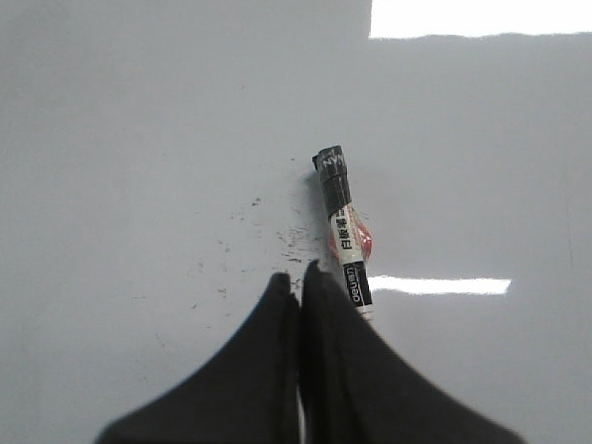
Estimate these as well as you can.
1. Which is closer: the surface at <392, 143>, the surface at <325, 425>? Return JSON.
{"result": "surface at <325, 425>"}
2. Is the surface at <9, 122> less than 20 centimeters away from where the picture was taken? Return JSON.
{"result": false}
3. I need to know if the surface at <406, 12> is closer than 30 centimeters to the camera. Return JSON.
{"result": false}
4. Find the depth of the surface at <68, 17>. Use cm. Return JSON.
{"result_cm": 37.9}
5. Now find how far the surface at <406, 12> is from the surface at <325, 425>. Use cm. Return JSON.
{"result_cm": 36.4}
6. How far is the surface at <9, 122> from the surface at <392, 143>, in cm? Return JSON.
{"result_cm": 28.4}
